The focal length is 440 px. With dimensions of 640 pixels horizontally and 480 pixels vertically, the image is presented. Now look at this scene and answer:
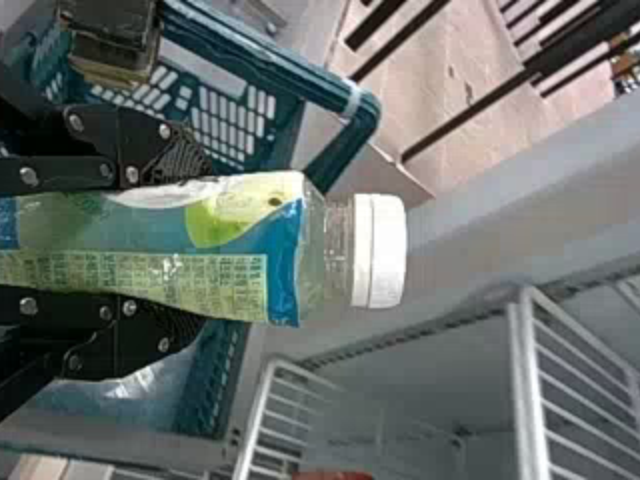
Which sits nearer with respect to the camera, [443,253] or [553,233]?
[553,233]

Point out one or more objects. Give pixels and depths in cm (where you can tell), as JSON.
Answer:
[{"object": "teal basket", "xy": [225, 121]}, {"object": "bottle", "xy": [255, 227], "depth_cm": 13.8}]

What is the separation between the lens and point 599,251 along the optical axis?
0.245 metres

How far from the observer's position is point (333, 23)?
4.162 ft

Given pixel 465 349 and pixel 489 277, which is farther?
pixel 465 349

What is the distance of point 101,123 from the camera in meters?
0.130

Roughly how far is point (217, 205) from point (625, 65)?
4996 millimetres

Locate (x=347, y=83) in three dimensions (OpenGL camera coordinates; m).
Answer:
(0.014, 0.077, -0.211)

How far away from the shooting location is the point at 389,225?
0.149m

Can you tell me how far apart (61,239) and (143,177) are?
33 millimetres

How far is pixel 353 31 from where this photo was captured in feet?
4.043

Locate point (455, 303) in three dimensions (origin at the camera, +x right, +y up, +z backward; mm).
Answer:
(103, -48, -322)

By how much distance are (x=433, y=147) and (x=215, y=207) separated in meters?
1.354

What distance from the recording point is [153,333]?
0.149 m

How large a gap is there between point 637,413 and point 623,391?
0.079ft

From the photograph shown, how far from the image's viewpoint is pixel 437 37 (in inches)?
72.69

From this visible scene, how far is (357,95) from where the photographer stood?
21.3cm

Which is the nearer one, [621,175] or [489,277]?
[621,175]
